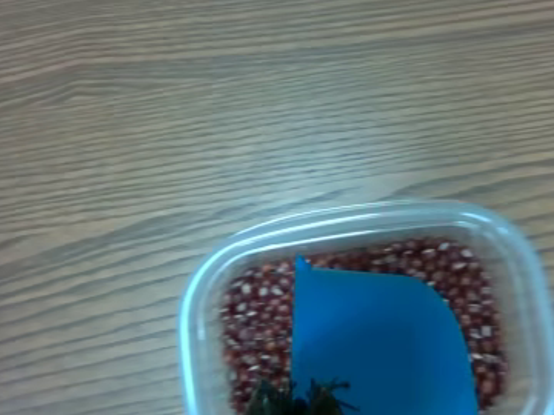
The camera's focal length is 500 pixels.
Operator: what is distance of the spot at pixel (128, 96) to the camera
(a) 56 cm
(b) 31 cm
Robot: b
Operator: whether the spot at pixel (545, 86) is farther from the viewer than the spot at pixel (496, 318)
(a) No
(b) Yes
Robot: b
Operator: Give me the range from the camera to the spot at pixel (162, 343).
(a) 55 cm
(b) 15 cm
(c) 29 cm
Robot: c
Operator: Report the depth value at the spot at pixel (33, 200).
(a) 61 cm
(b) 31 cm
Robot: b
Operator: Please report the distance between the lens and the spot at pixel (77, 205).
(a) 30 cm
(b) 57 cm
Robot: a
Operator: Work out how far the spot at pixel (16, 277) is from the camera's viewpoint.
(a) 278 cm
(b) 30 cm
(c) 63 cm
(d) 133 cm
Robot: b
